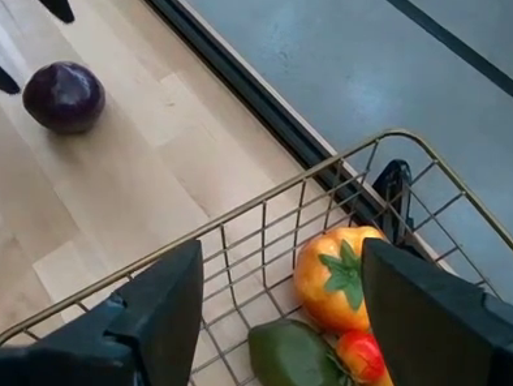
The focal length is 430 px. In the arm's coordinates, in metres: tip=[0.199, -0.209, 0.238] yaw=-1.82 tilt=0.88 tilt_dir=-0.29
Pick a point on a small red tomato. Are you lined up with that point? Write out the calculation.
Small red tomato: pixel (358, 350)
Spot straight below the gripper: (238, 378)
Offset right in the image ≈ 0.076 m
Offset up in the image ≈ 0.011 m
Image right, in the arm's axes = (cos(yaw), sin(yaw)) = (cos(-1.82), sin(-1.82)) = (-0.247, -0.969)
Image up, in the arm's axes = (-sin(yaw), cos(yaw)) = (0.969, -0.247)
Move = offset right · image right + offset up · image up = 0.076 · (-0.247, -0.969) + 0.011 · (0.969, -0.247) = (-0.008, -0.076) m
Goal = tip + move = (0.199, -0.209) + (-0.008, -0.076) = (0.191, -0.285) m
Length of the move = √((-0.008)² + (-0.076)²) = 0.076 m
Lined up (within 0.02 m)? 0.076 ≥ 0.02, so no
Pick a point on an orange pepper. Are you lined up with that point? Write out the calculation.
Orange pepper: pixel (326, 275)
Spot straight below the gripper: (238, 378)
Offset right in the image ≈ 0.058 m
Offset up in the image ≈ 0.061 m
Image right, in the arm's axes = (cos(yaw), sin(yaw)) = (cos(-1.82), sin(-1.82)) = (-0.247, -0.969)
Image up, in the arm's axes = (-sin(yaw), cos(yaw)) = (0.969, -0.247)
Move = offset right · image right + offset up · image up = 0.058 · (-0.247, -0.969) + 0.061 · (0.969, -0.247) = (0.045, -0.071) m
Goal = tip + move = (0.199, -0.209) + (0.045, -0.071) = (0.244, -0.280) m
Length of the move = √(0.045² + (-0.071)²) = 0.084 m
Lined up (within 0.02 m)? 0.084 ≥ 0.02, so no
